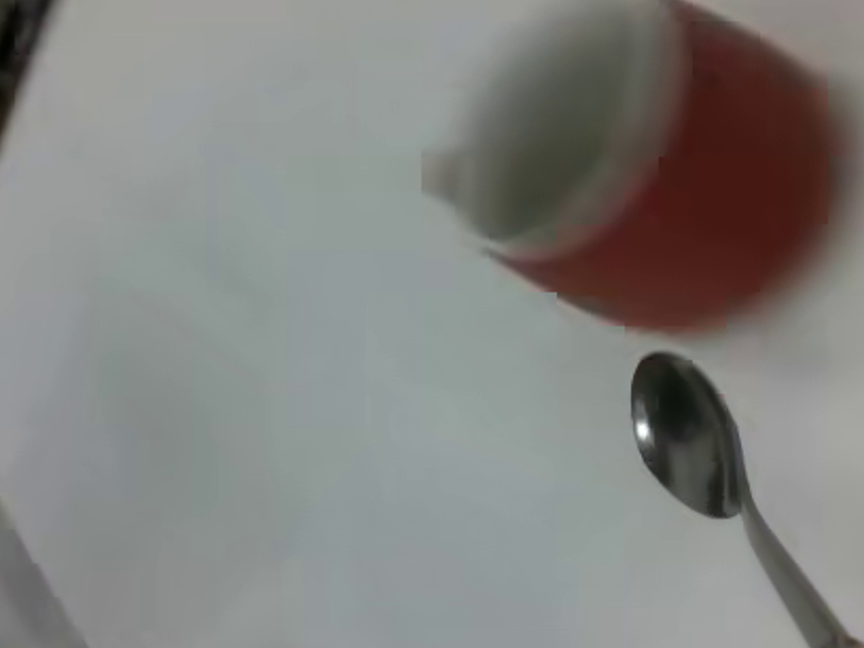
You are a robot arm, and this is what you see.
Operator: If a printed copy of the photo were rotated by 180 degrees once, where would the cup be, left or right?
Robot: Left.
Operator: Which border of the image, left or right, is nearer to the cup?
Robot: Right.
